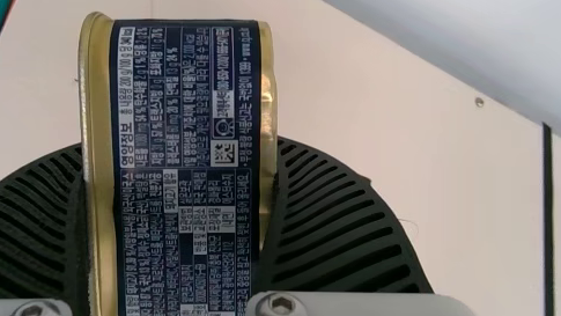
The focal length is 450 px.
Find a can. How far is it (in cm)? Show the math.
Position in the image: (177, 95)
Edges: (86, 181), (275, 172)
Span in the image = √((275 - 86)² + (181 - 172)²) = 189 px
Physical span ≈ 4.7 cm
Depth = focal length · physical span / span in the image = 450 · 4.7 / 189 = 11.2 cm
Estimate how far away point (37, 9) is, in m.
0.414
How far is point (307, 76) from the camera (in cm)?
55.0
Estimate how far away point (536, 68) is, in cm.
65.9
